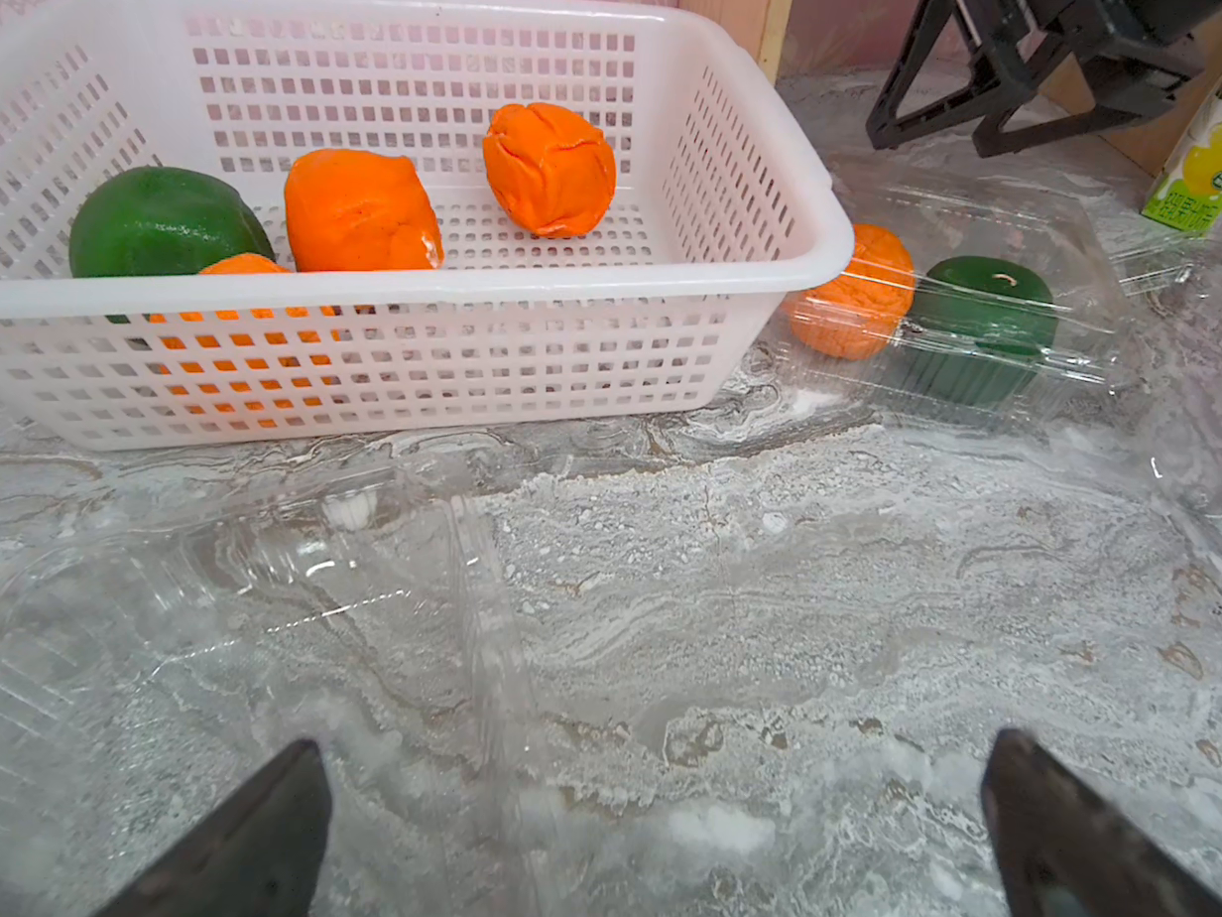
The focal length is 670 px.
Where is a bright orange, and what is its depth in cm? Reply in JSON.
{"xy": [544, 151], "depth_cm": 37.3}
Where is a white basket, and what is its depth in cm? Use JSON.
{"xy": [220, 80], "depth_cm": 37.8}
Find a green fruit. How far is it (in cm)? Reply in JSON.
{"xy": [167, 220], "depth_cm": 28.0}
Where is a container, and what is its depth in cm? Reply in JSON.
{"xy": [1007, 340], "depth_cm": 32.8}
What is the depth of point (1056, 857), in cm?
7.9
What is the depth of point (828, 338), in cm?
36.0
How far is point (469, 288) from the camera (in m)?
0.208
